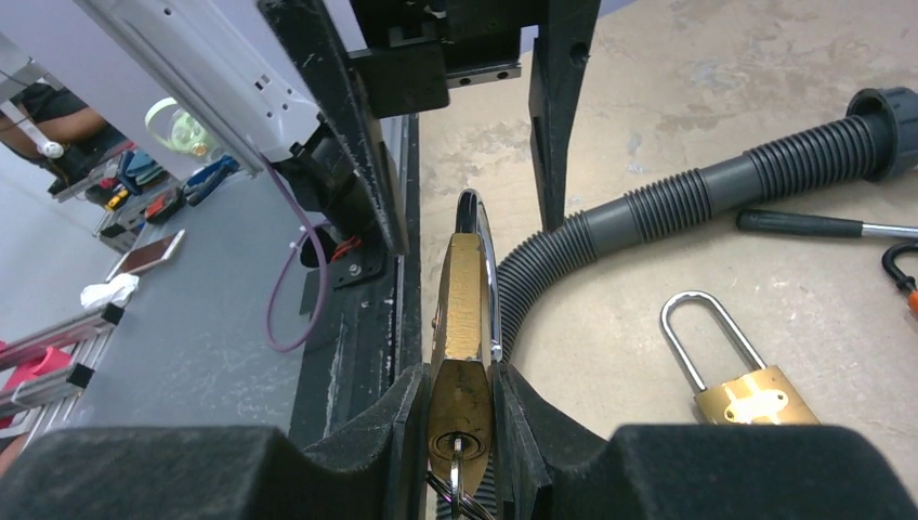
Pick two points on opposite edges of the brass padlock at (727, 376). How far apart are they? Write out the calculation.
True size ≈ 5.5 cm
Edges: (697, 403), (755, 351)
Size in the image = √((755 - 697)² + (403 - 351)²) = 78 px
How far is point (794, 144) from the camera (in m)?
0.359
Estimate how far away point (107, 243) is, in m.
1.171
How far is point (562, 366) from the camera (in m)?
0.387
